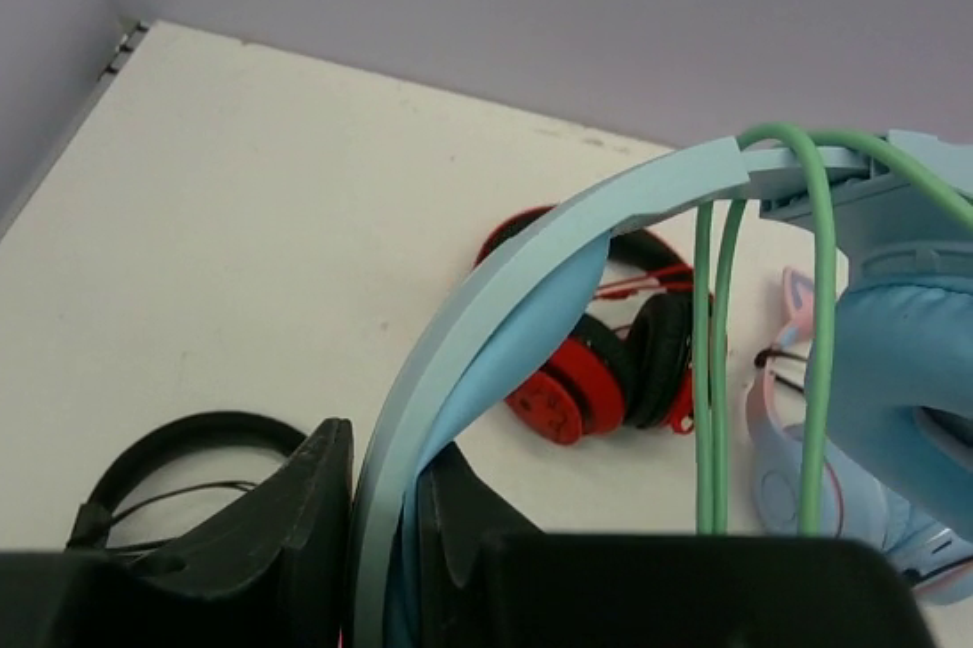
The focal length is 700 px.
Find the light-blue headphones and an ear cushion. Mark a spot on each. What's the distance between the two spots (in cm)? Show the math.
Light-blue headphones: at (895, 403), depth ~ 15.8 cm
Ear cushion: at (659, 340), depth ~ 41.1 cm
Gap across the image ~ 4.2 cm
Depth gap = 41.1 - 15.8 = 25.3 cm
Total distance = sqrt(gap across the image**2 + depth gap**2) = sqrt(4.2**2 + 25.3**2) = 25.6 cm
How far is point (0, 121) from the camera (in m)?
0.550
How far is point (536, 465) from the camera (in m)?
0.459
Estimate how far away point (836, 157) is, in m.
0.127
